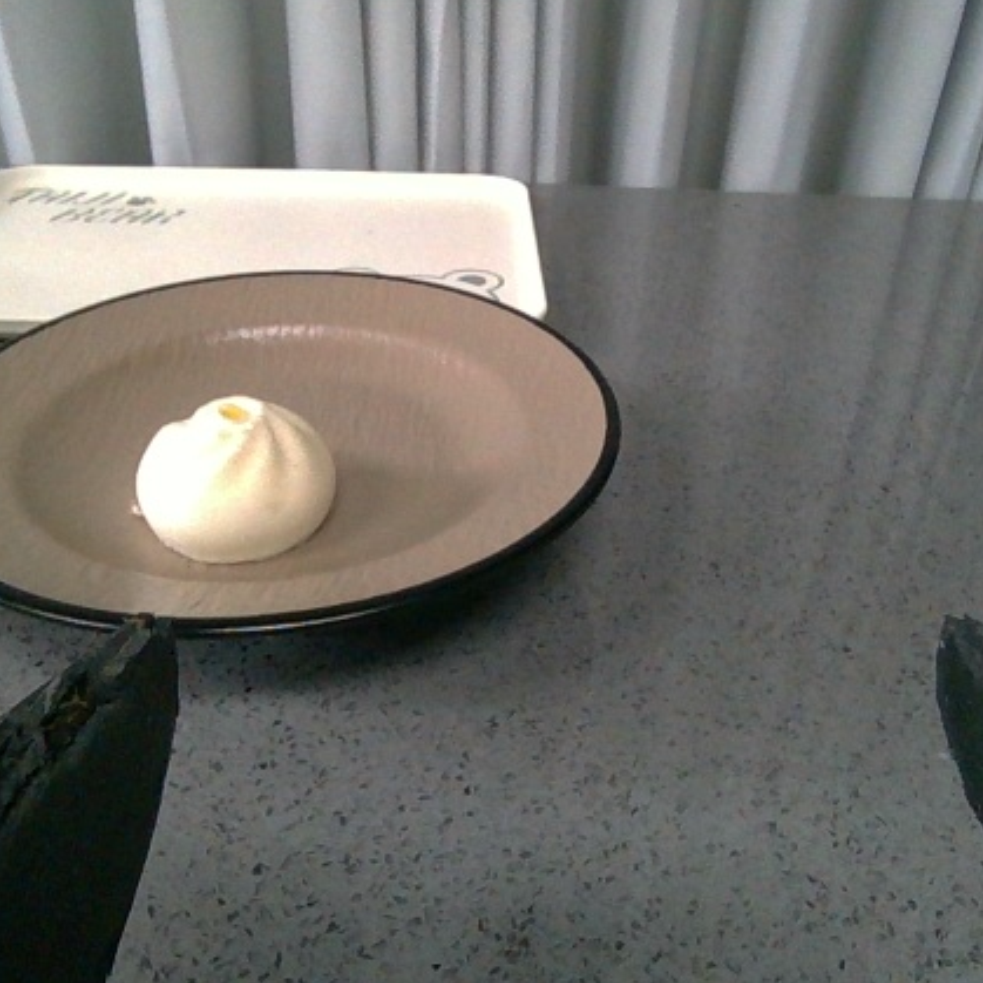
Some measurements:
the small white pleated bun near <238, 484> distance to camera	26.0 centimeters
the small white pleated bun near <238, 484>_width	5.6 centimeters
